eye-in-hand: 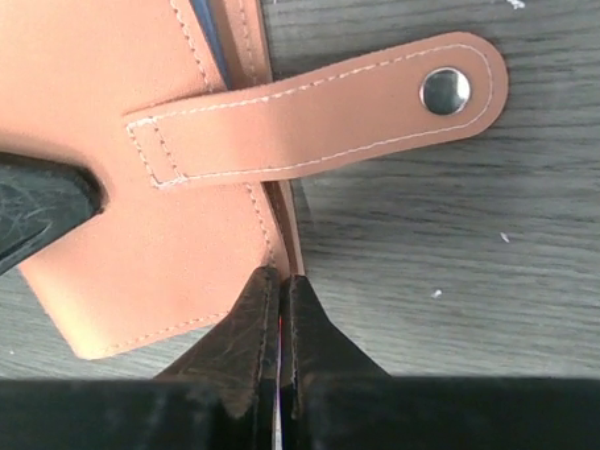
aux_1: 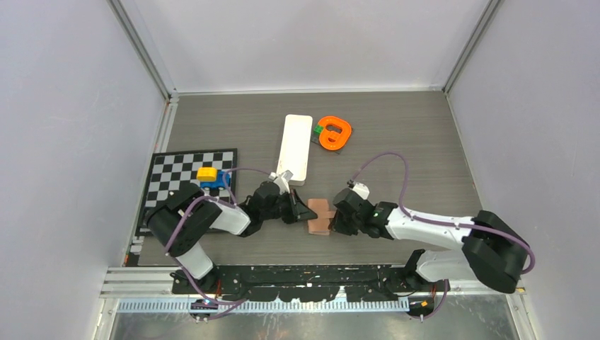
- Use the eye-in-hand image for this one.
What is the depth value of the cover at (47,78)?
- Roughly 126 millimeters.
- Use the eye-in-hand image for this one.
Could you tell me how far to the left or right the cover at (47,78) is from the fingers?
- 51 millimeters to the left to line up with the cover at (47,78).
